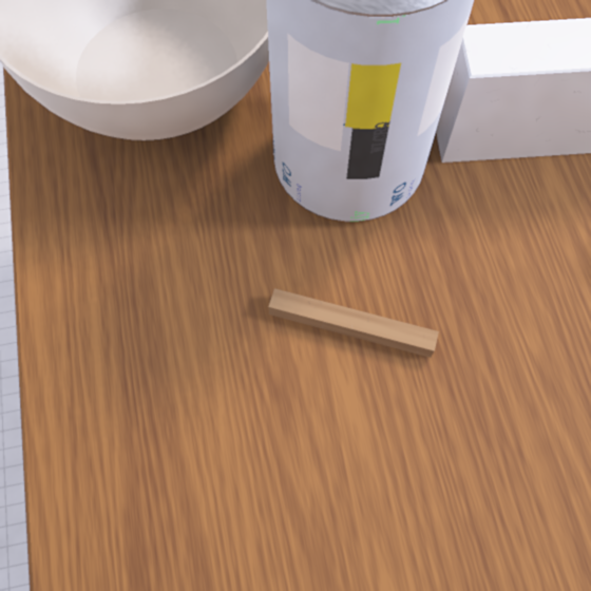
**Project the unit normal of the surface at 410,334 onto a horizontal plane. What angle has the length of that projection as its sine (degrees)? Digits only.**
0

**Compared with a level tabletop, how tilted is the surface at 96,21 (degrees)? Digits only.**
49

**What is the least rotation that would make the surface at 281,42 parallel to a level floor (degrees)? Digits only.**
90

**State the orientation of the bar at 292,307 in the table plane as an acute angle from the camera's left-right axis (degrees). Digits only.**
16

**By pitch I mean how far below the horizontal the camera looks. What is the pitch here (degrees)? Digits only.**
66

